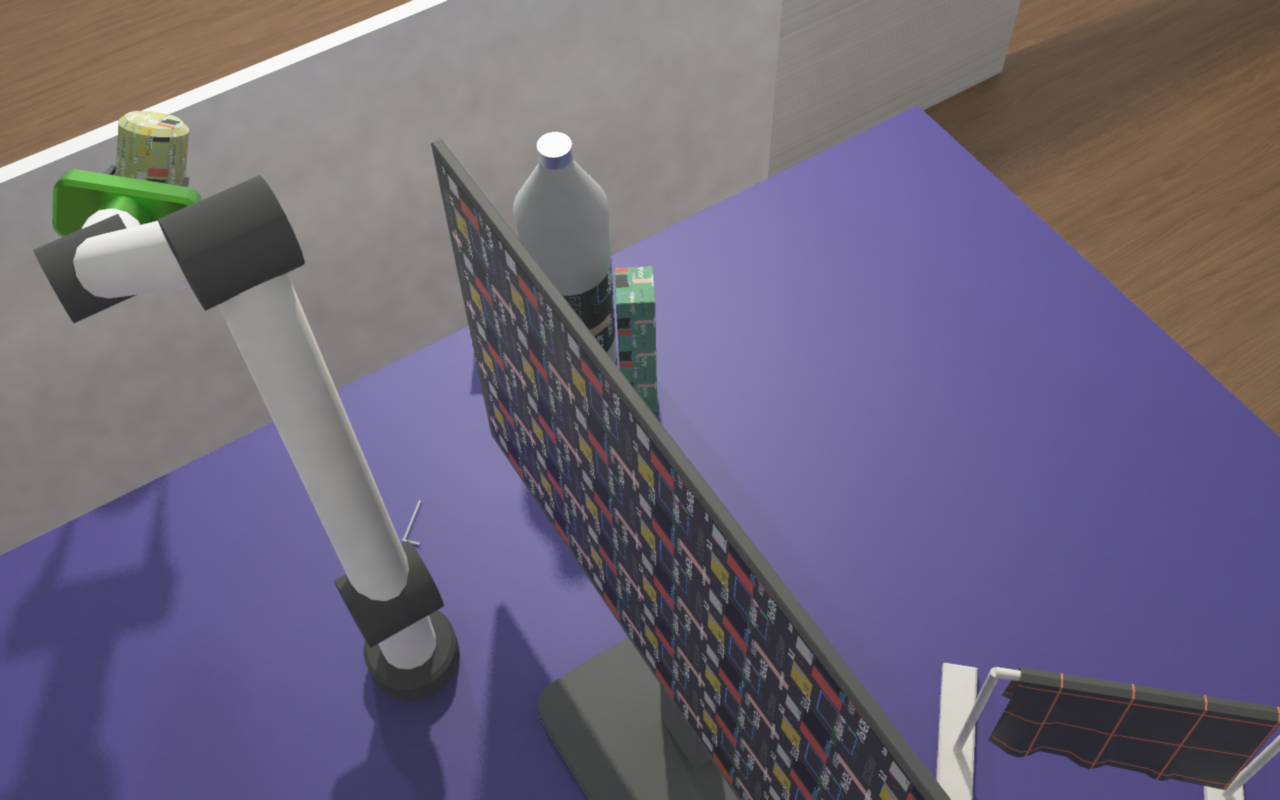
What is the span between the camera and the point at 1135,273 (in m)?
2.576

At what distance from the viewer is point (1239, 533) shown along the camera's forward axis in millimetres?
1284

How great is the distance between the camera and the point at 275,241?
83.3cm

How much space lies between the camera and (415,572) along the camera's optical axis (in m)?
1.093

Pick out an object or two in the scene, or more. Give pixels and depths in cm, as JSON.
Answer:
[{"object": "box", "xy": [637, 330], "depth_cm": 126.4}]

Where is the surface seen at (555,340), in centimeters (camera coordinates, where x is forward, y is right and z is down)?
(86.1, -5.5, -3.9)

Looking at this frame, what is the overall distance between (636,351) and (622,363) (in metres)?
0.023

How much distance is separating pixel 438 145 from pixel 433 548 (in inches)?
19.88

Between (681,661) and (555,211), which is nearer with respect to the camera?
(681,661)

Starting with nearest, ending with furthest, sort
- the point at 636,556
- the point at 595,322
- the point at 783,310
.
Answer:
1. the point at 636,556
2. the point at 595,322
3. the point at 783,310

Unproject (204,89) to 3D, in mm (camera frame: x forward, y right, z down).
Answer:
(1420, -466, -332)

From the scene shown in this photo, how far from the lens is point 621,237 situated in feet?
6.538

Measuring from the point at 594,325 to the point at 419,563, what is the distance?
1.104 ft

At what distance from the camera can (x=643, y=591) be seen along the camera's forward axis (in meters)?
0.970

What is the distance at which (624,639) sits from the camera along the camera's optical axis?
1.225 meters

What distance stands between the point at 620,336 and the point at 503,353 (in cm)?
27.5

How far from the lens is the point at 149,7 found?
3.089m

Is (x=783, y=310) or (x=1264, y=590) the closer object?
(x=1264, y=590)
